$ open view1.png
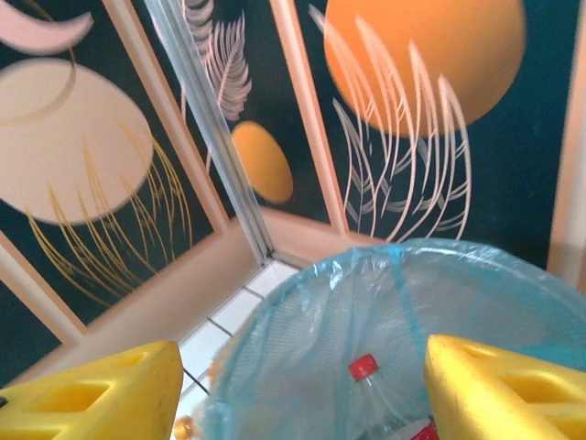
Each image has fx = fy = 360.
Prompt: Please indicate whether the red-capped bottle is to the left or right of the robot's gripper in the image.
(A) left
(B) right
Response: (B) right

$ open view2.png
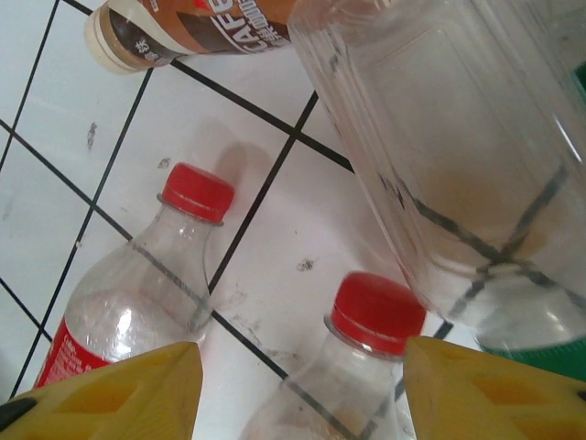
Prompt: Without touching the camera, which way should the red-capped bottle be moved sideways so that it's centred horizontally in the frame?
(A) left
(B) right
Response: (B) right

